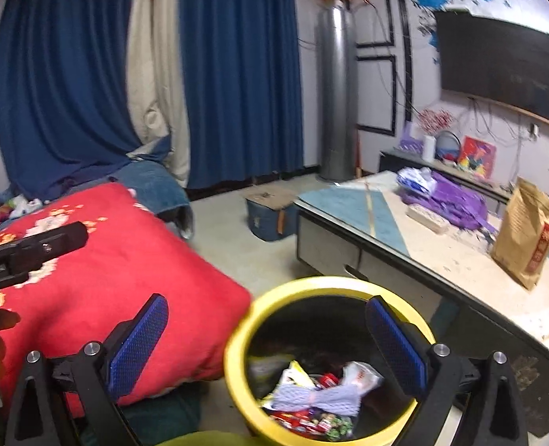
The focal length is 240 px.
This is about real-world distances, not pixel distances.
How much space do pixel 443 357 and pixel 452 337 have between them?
62.7cm

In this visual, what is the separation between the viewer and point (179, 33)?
1.330 m

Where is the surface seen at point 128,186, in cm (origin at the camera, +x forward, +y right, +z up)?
(99.8, -69.1, 17.9)

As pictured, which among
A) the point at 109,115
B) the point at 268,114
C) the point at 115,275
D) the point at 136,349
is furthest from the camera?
the point at 268,114

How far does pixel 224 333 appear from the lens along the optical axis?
25.0cm

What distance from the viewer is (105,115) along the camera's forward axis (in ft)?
4.336

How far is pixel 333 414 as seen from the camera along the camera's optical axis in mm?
314

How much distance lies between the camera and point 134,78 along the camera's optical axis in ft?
4.134

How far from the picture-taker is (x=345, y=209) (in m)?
0.813

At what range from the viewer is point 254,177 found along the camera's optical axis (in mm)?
2265

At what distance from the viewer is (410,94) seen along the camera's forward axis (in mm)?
1693

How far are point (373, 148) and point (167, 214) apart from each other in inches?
80.42

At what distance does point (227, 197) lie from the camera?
2.094 metres

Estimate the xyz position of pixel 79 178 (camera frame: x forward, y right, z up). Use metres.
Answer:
(1.211, -1.290, 0.308)

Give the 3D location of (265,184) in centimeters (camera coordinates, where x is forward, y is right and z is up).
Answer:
(236.6, -9.0, 37.7)

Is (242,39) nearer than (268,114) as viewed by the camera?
Yes

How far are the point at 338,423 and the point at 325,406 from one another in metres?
0.043

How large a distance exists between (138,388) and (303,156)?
2378 mm

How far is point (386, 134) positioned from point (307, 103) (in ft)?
2.746

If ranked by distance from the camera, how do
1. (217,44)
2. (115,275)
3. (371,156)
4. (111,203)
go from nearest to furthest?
(115,275)
(111,203)
(217,44)
(371,156)

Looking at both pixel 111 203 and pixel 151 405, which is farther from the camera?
pixel 111 203

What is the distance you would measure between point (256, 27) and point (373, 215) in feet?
6.358
